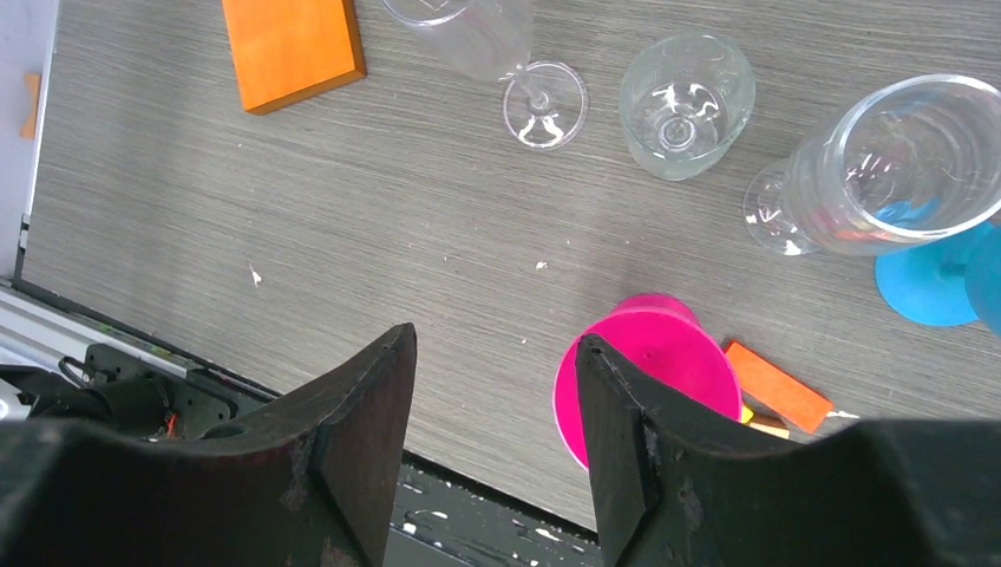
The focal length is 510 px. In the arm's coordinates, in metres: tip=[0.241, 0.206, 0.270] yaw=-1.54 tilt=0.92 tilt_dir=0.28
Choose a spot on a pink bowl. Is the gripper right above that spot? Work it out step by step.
Pink bowl: at (652, 330)
Spot straight below the gripper: (602, 306)
Gap right in the picture ≈ 0.042 m
Gap up in the picture ≈ -0.003 m
Picture right, in the arm's axes = (cos(yaw), sin(yaw)) = (cos(-1.54), sin(-1.54)) = (0.031, -1.000)
Picture up, in the arm's axes = (-sin(yaw), cos(yaw)) = (1.000, 0.031)
Move = gap right × picture right + gap up × picture up = 0.042 × (0.031, -1.000) + (-0.003) × (1.000, 0.031) = (-0.002, -0.042) m
Goal = tip + move = (0.241, 0.206) + (-0.002, -0.042) = (0.239, 0.164) m
Distance to move = √((-0.002)² + (-0.042)²) = 0.042 m
Lined up (within 0.02 m)? 0.042 ≥ 0.02, so no
